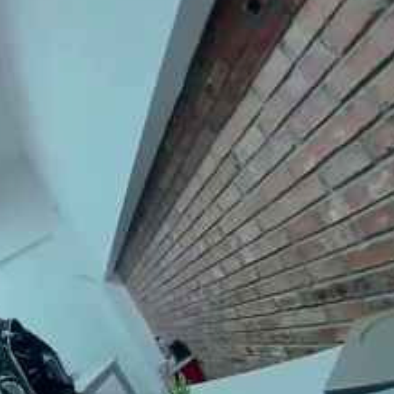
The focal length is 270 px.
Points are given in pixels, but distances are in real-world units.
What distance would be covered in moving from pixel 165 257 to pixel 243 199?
0.696m

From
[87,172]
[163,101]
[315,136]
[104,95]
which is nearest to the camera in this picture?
[315,136]

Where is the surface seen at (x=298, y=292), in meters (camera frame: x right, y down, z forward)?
(0.288, 0.240, 0.727)

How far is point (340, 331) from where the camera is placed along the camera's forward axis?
0.638m

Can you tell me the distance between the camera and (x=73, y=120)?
1.182 metres

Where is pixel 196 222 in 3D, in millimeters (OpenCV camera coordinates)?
(-1, 94, 1027)

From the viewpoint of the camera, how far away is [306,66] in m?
0.535

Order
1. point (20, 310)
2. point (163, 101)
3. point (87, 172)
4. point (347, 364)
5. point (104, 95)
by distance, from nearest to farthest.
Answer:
point (347, 364) < point (163, 101) < point (104, 95) < point (87, 172) < point (20, 310)

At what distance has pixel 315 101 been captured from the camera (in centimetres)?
54.9

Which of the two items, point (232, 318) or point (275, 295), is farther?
point (232, 318)

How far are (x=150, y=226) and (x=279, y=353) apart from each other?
81.9 centimetres

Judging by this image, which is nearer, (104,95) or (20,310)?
(104,95)

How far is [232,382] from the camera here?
50.7 centimetres

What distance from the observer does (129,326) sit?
2151 mm

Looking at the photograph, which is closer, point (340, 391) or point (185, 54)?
point (340, 391)

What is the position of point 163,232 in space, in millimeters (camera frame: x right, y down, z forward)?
(-150, 158, 1266)

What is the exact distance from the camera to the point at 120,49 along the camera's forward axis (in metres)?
0.708

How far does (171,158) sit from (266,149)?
404mm

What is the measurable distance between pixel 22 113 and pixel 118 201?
138.3 centimetres

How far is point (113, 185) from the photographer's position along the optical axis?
1147mm

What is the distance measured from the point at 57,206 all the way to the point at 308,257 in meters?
2.441

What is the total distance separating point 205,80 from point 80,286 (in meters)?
2.139

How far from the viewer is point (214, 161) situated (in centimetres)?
83.8
